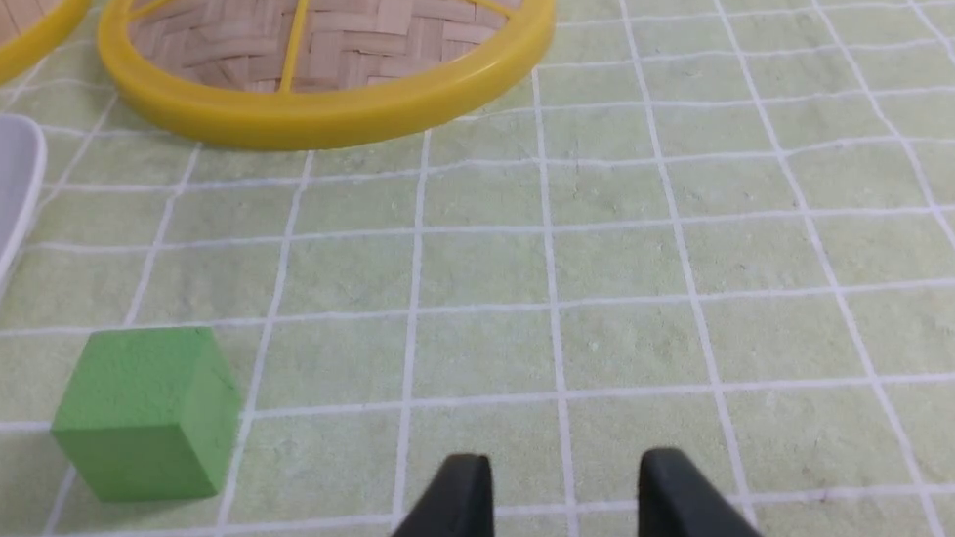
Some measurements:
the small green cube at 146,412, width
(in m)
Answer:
0.052 meters
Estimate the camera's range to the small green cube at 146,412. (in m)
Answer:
0.229 meters
